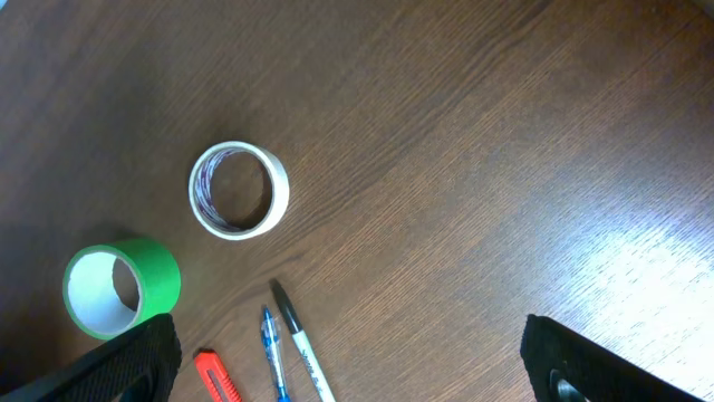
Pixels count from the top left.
Prompt: Suppose the green tape roll was accidentally set down in the black cap at (286, 308)'s spot. To return it, should it go right or left in this view?
Response: Left

Prompt: If this photo were mirrored by mistake, on which side of the green tape roll would the black cap at (286, 308) appear, right or left?
Response: Left

